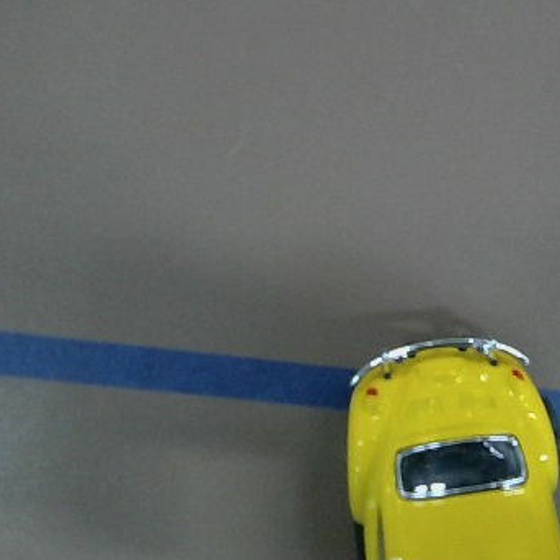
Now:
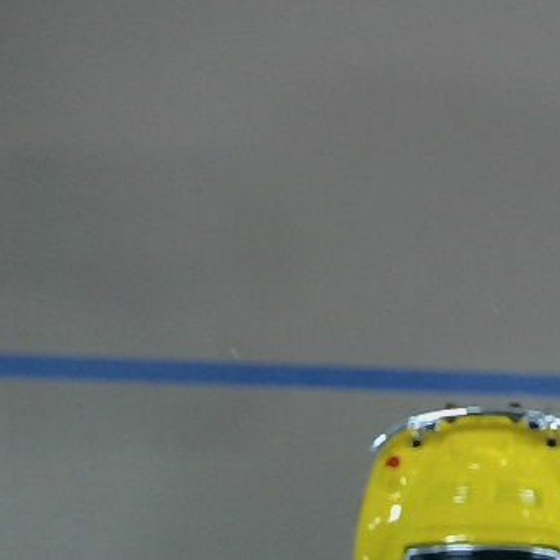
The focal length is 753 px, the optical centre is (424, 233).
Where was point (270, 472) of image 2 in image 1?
hidden
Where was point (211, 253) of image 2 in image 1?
[432, 146]
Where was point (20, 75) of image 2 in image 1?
out of view
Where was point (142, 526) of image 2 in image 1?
out of view
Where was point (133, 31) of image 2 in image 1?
out of view
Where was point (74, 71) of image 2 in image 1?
out of view
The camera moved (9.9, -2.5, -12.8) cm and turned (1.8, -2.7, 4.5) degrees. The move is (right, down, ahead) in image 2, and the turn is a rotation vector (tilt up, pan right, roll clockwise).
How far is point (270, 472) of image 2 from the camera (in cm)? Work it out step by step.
Same point in image 1: hidden, so can't triangulate
Depth ≈ 31.4 cm
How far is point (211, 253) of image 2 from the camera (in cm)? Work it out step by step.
Same point in image 1: (432, 146)
Lens distortion: small
Corrected for the turn = (432, 146) rotated by (-1.8, 2.7, -4.5) degrees = (462, 168)
Shift in x = 462 - 211 = 251 px
Pixels from centre = 462 - 424 = 38 px
Depth = (focal length · move right - pixels from centre · move ahead) / shift = (753 · 9.9 - 38 · (-12.8)) / 251 = (7454.7 - (-486.4)) / 251 = 7941.1 / 251 = 31.6 cm
